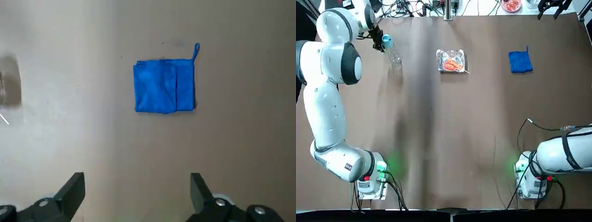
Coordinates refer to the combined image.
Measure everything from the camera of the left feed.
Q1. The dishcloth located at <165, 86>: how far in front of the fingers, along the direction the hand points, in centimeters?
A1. Measured along the approach axis, the fingertips are short of the dishcloth located at <165, 86> by 36.2cm.

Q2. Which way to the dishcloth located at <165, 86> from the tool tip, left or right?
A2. In the photo, the dishcloth located at <165, 86> is found to the right of the gripper.

